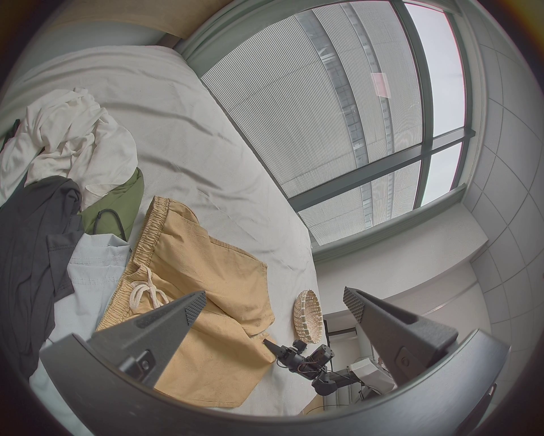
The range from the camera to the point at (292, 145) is 44.7 inches.
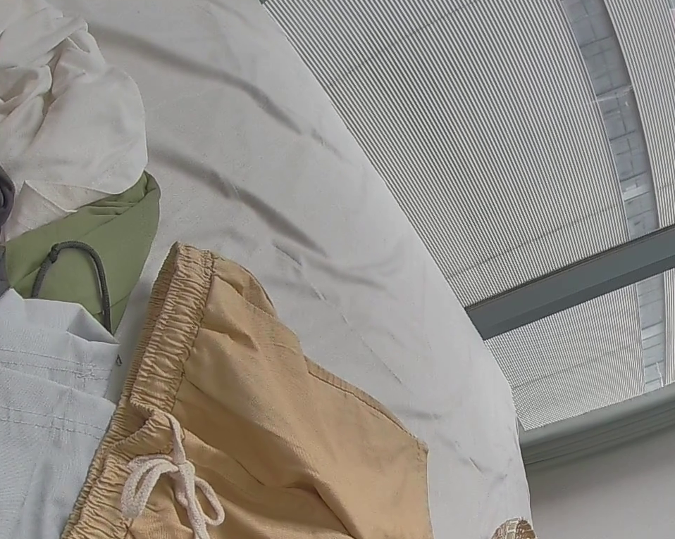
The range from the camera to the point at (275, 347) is 12.7 inches.
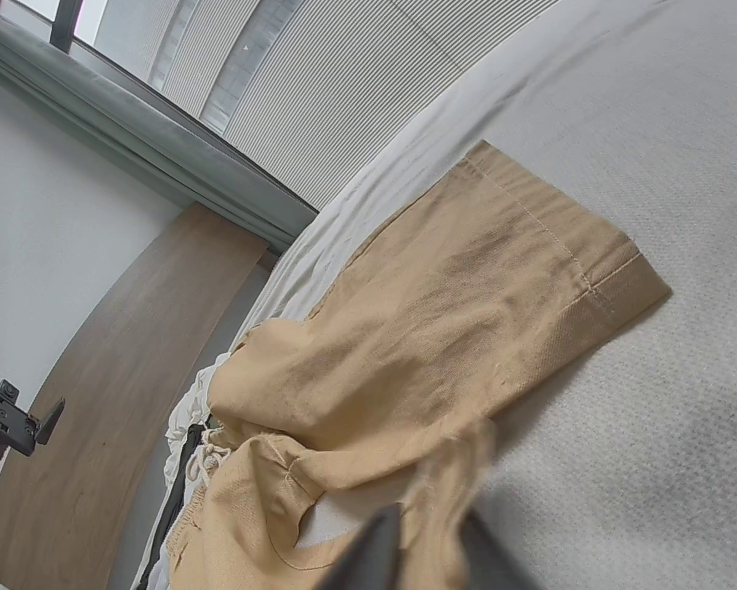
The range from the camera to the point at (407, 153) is 20.9 inches.
